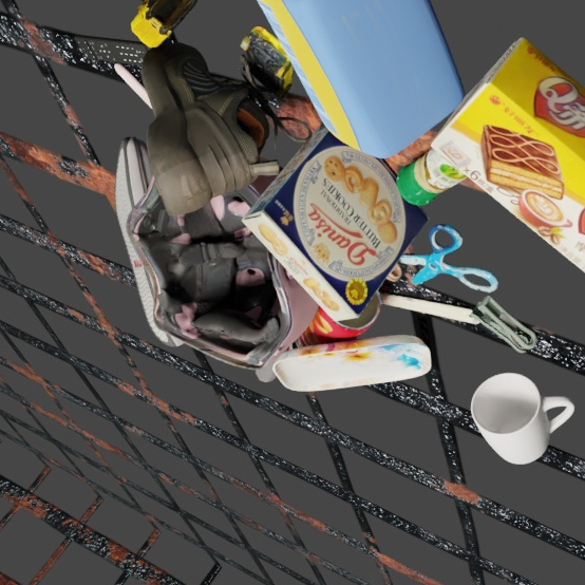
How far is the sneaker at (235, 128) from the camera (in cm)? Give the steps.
Opposite edges: (148, 125), (318, 125)
Physical size across the view: about 16.0 cm
Size in the image = 318 - 148 = 170 px
Focal length: about 970 px
Depth = focal length * physical size / size in the image = 970 * 16.0 / 170 = 91.3 cm
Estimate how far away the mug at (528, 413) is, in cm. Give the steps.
Opposite edges: (474, 392), (548, 446)
Physical size across the view: about 10.7 cm
Size in the image = sqrt((548 - 474)^2 + (446 - 392)^2) = 92 px
Depth = focal length * physical size / size in the image = 970 * 10.7 / 92 = 112.8 cm
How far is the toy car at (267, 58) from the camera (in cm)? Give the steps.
Opposite edges: (248, 32), (285, 96)
Physical size across the view: about 6.9 cm
Size in the image = sqrt((285 - 248)^2 + (96 - 32)^2) = 74 px
Depth = focal length * physical size / size in the image = 970 * 6.9 / 74 = 90.4 cm
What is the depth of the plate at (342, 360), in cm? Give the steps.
Opposite edges: (273, 373), (430, 352)
Physical size across the view: about 19.3 cm
Size in the image = sqrt((430 - 273)^2 + (373 - 352)^2) = 158 px
Depth = focal length * physical size / size in the image = 970 * 19.3 / 158 = 118.5 cm
